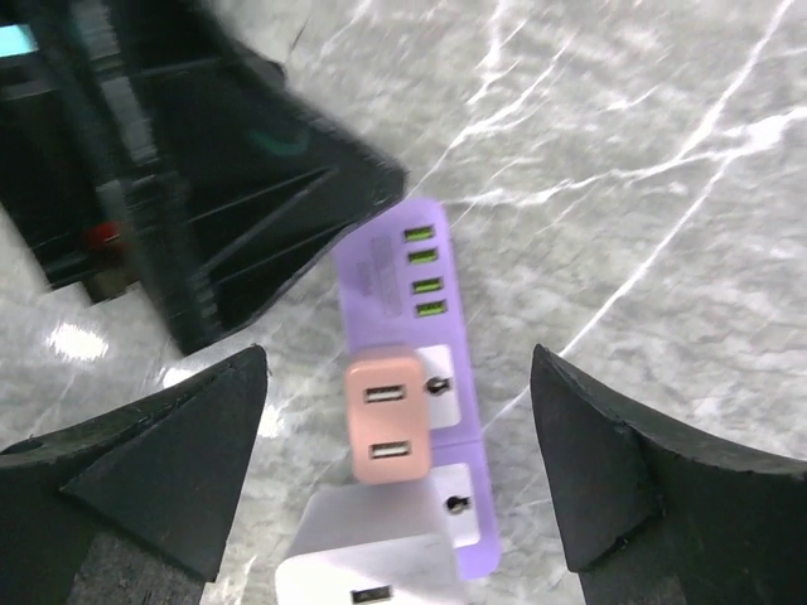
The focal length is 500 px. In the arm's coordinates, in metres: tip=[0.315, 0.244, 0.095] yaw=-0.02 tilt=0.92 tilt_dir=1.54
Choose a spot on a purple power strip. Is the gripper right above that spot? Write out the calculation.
Purple power strip: pixel (385, 311)
Going straight down, the gripper lands at: (396, 359)
Offset right in the image ≈ -0.006 m
Offset up in the image ≈ 0.016 m
Image right, in the arm's axes = (cos(yaw), sin(yaw)) = (cos(-0.02), sin(-0.02)) = (1.000, -0.020)
Image up, in the arm's axes = (-sin(yaw), cos(yaw)) = (0.020, 1.000)
Move = offset right * image right + offset up * image up = -0.006 * (1.000, -0.020) + 0.016 * (0.020, 1.000) = (-0.006, 0.016) m
Target = tip + move = (0.315, 0.244) + (-0.006, 0.016) = (0.309, 0.260) m
Length of the move = sqrt((-0.006)^2 + 0.016^2) = 0.017 m
Lined up (within 0.02 m)? 0.017 < 0.02, so yes
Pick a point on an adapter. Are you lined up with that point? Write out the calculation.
Adapter: pixel (385, 377)
Going straight down, the gripper lands at: (396, 359)
Offset right in the image ≈ -0.004 m
Offset up in the image ≈ -0.005 m
Image right, in the arm's axes = (cos(yaw), sin(yaw)) = (cos(-0.02), sin(-0.02)) = (1.000, -0.020)
Image up, in the arm's axes = (-sin(yaw), cos(yaw)) = (0.020, 1.000)
Move = offset right * image right + offset up * image up = -0.004 * (1.000, -0.020) + (-0.005) * (0.020, 1.000) = (-0.004, -0.005) m
Target = tip + move = (0.315, 0.244) + (-0.004, -0.005) = (0.311, 0.239) m
Length of the move = sqrt((-0.004)^2 + (-0.005)^2) = 0.006 m
Lined up (within 0.02 m)? 0.006 < 0.02, so yes
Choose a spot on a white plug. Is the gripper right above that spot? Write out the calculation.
White plug: pixel (371, 545)
Going straight down, the gripper lands at: (396, 359)
Offset right in the image ≈ -0.007 m
Offset up in the image ≈ -0.054 m
Image right, in the arm's axes = (cos(yaw), sin(yaw)) = (cos(-0.02), sin(-0.02)) = (1.000, -0.020)
Image up, in the arm's axes = (-sin(yaw), cos(yaw)) = (0.020, 1.000)
Move = offset right * image right + offset up * image up = -0.007 * (1.000, -0.020) + (-0.054) * (0.020, 1.000) = (-0.008, -0.054) m
Target = tip + move = (0.315, 0.244) + (-0.008, -0.054) = (0.307, 0.190) m
Length of the move = sqrt((-0.008)^2 + (-0.054)^2) = 0.055 m
Lined up (within 0.02 m)? 0.055 >= 0.02, so no
